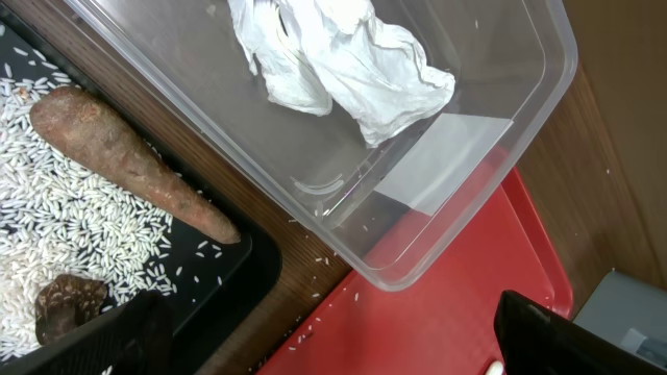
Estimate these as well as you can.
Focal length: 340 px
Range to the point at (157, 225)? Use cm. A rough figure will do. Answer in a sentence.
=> The estimated depth of the point at (157, 225) from the camera is 21 centimeters.
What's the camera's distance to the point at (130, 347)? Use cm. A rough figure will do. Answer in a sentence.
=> Relative to the camera, the point at (130, 347) sits at a depth of 8 centimeters.
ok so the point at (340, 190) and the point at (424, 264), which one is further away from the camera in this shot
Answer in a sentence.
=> Between the point at (340, 190) and the point at (424, 264), the one lying at greater depth is the point at (340, 190).
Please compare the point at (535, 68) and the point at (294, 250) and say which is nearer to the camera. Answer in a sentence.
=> Looking at the point at (535, 68) and the point at (294, 250), the camera sits closer to the point at (535, 68).
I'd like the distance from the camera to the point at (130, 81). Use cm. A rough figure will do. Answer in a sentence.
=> The distance from the camera to the point at (130, 81) is 19 centimeters.
